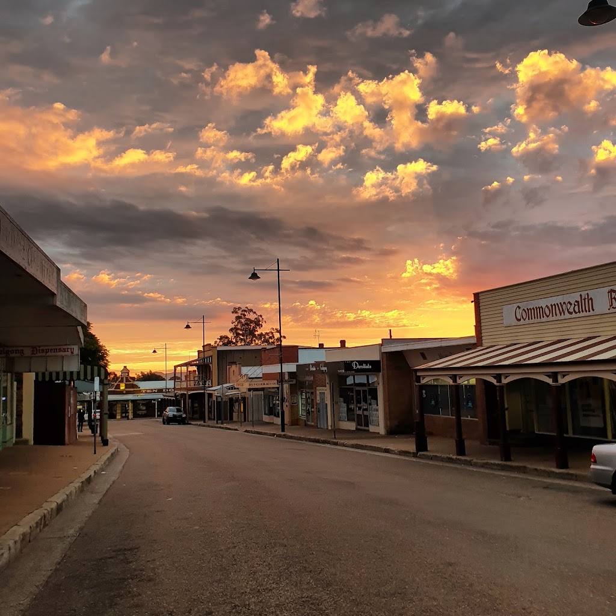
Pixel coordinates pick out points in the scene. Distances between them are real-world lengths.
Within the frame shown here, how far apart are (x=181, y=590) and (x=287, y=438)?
2573 centimetres

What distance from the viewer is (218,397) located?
61.0m

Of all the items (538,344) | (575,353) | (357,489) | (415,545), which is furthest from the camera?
(538,344)

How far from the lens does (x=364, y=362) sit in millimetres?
28938

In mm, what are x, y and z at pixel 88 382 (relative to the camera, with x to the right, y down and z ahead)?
(-12723, 4299, 35375)

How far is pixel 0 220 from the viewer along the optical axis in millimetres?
8547

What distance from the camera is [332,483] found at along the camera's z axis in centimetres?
1339

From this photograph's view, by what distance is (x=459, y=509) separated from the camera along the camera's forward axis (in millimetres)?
10172

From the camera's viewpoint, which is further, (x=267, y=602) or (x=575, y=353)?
(x=575, y=353)

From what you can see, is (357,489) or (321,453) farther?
(321,453)

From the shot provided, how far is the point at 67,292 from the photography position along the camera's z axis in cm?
1460

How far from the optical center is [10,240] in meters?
8.92

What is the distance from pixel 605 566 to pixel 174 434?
111 ft

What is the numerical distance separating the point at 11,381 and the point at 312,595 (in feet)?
75.0

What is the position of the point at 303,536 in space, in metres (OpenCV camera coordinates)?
(-0.06, 3.08, 8.23)

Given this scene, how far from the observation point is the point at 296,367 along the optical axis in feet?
135

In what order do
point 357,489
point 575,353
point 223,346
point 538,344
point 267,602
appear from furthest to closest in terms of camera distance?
point 223,346 → point 538,344 → point 575,353 → point 357,489 → point 267,602

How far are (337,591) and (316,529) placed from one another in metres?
2.75

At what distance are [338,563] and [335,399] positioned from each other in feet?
92.3

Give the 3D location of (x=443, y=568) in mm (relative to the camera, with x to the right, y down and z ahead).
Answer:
(1462, 2823, 6617)

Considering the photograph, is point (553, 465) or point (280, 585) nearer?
point (280, 585)

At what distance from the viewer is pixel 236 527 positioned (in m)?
8.98

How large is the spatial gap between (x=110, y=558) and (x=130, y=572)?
33.6 inches
